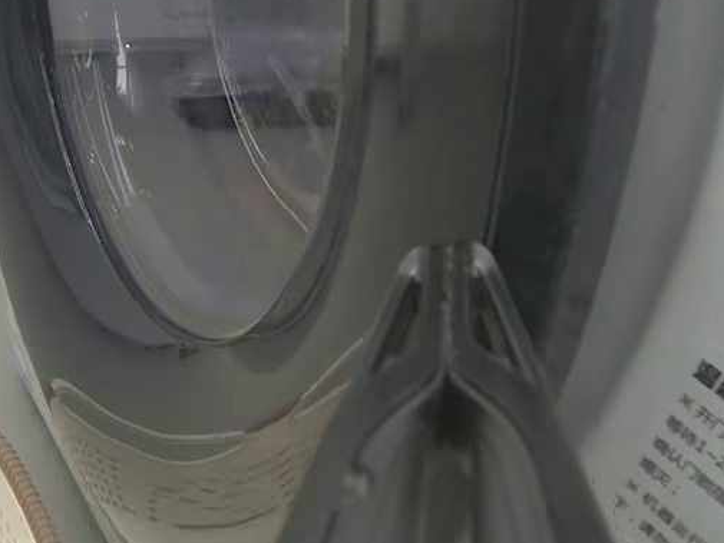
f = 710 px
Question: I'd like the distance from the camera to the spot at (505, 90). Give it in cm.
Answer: It's roughly 12.0 cm from the lens.

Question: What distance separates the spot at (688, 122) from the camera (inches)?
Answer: Its depth is about 4.4 in.

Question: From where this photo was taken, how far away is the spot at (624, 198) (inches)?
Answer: Around 4.7 in.

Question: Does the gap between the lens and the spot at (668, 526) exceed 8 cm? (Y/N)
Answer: Y.

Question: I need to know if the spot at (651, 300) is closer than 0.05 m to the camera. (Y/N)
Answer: N.

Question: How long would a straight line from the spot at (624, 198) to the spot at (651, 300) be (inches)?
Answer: They're about 0.8 in apart.

